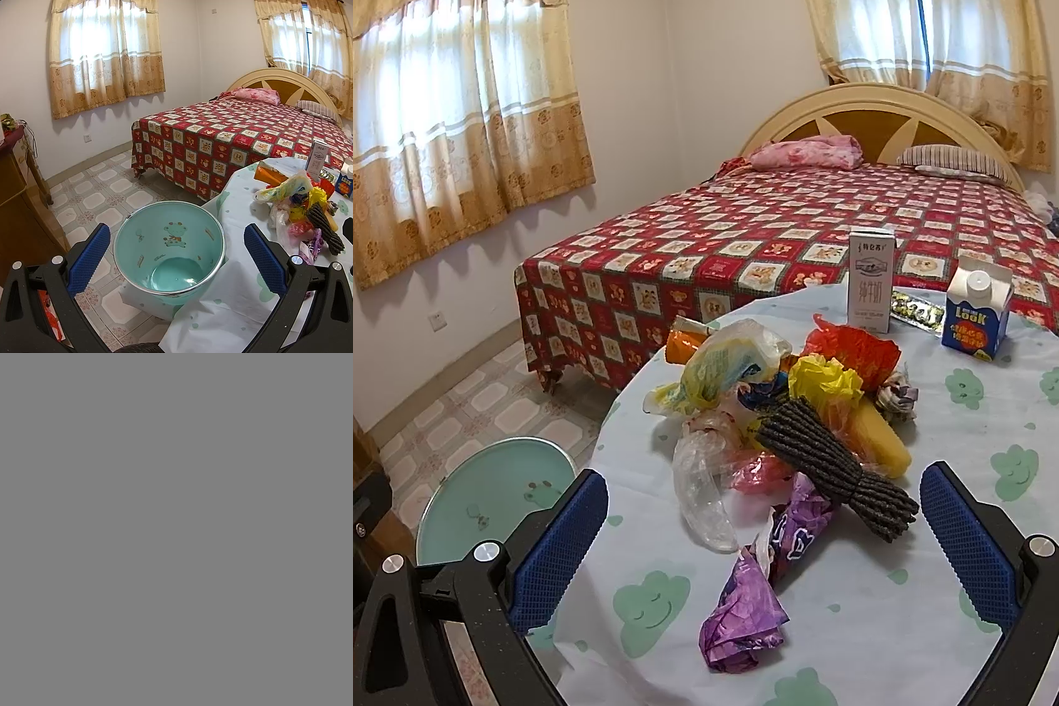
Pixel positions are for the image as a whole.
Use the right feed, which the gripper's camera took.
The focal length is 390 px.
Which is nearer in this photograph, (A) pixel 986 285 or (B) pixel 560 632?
(B) pixel 560 632

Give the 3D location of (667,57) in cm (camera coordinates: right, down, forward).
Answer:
(-39.5, -231.0, 239.0)

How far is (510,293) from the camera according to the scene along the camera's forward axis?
78.93 inches

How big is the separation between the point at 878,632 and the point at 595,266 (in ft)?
3.146

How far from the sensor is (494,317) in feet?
6.386

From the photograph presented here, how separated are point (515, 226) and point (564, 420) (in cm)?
123.4

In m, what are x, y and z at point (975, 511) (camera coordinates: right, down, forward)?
(0.062, 0.038, 0.068)

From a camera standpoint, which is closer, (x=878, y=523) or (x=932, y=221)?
(x=878, y=523)

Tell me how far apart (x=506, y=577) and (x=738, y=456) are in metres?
0.249

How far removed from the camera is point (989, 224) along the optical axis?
0.839 m

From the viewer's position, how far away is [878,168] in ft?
6.277

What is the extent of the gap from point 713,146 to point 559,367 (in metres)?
2.132

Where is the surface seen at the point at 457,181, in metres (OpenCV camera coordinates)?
(-1.276, -0.845, 1.501)

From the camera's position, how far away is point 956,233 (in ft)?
2.530

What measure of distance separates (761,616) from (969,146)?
248.7 centimetres

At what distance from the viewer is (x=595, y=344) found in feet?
3.733

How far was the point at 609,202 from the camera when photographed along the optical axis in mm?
2443

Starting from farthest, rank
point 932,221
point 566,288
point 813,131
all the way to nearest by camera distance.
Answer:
point 813,131 > point 566,288 > point 932,221

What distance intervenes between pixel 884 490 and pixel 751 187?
1.657 meters

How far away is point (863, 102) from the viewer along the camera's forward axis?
1.898 meters

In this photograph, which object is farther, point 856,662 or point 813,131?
point 813,131

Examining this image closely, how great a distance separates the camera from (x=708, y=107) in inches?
99.21

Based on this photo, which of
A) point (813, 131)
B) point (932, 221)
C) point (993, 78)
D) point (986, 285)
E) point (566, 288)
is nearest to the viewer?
point (986, 285)
